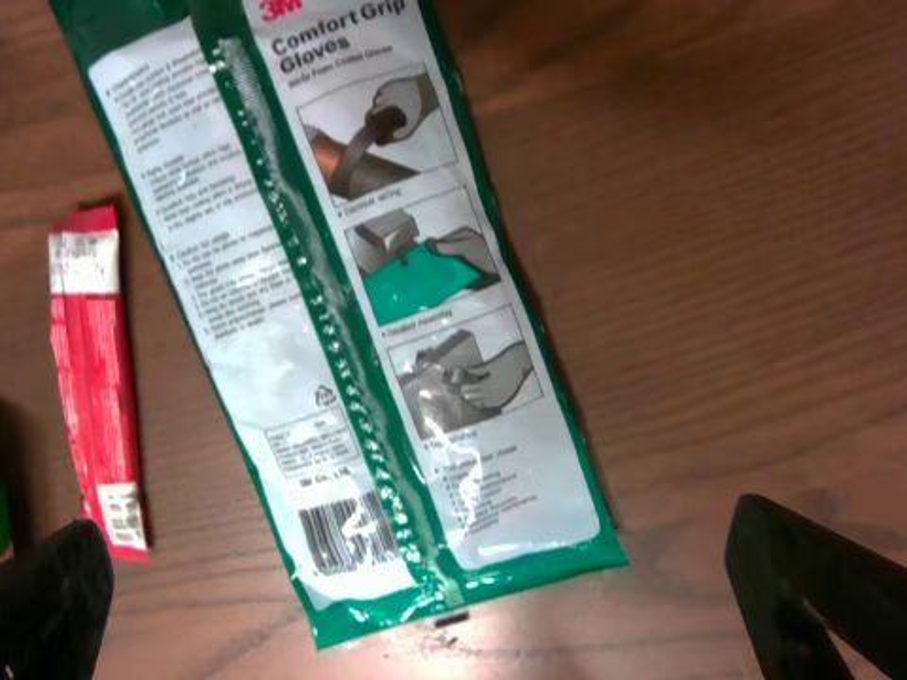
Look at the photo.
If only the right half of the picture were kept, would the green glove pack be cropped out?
Yes.

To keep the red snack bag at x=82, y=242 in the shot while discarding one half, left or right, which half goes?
Right.

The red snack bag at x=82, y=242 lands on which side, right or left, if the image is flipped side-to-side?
Right.

